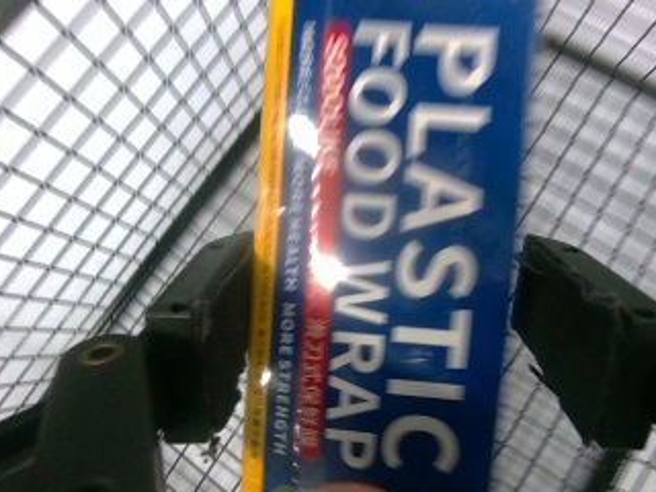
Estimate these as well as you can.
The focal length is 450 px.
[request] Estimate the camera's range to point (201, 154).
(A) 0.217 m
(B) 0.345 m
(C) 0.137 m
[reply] (A)
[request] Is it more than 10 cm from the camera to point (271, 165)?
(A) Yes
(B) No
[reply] (B)
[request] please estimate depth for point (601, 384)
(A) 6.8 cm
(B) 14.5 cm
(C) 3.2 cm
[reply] (A)
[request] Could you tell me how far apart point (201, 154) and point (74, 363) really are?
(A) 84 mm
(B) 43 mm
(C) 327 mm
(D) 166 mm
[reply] (D)
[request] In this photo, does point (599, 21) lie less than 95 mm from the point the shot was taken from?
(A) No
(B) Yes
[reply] (A)
